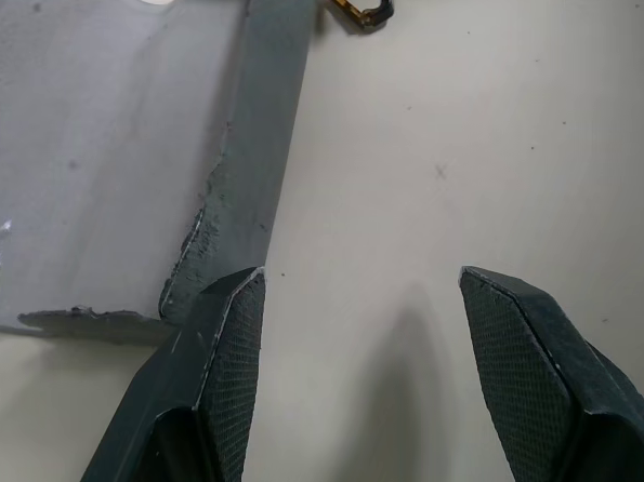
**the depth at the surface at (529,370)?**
6.9 cm

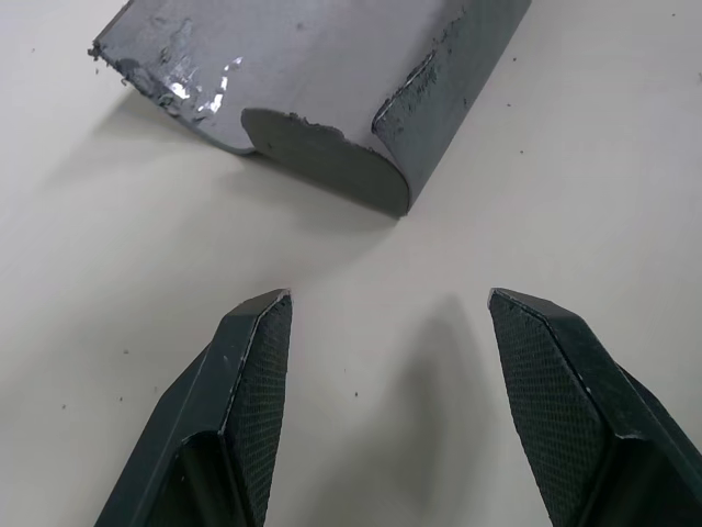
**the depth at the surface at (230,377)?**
6.6 cm

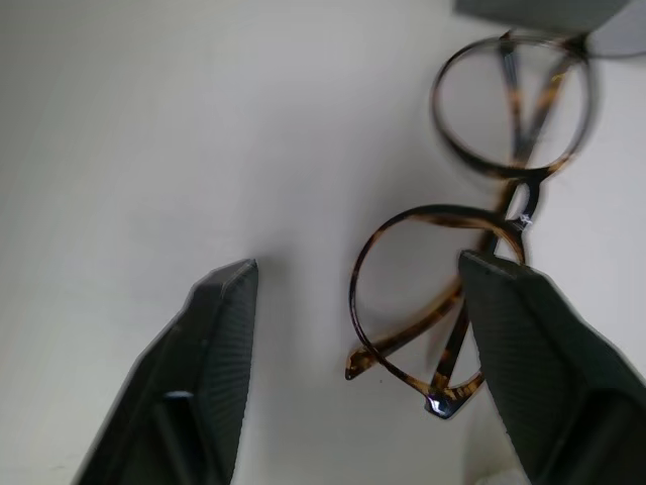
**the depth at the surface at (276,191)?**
11.5 cm

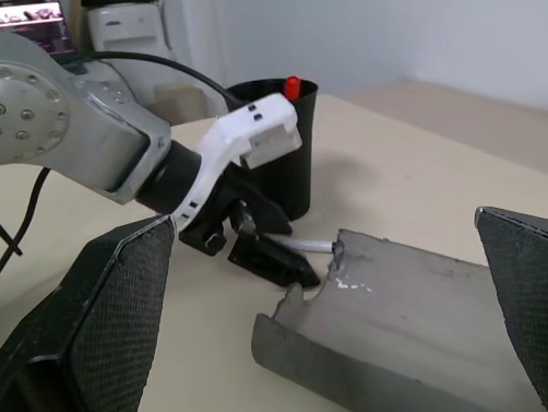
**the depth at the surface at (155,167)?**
26.7 cm

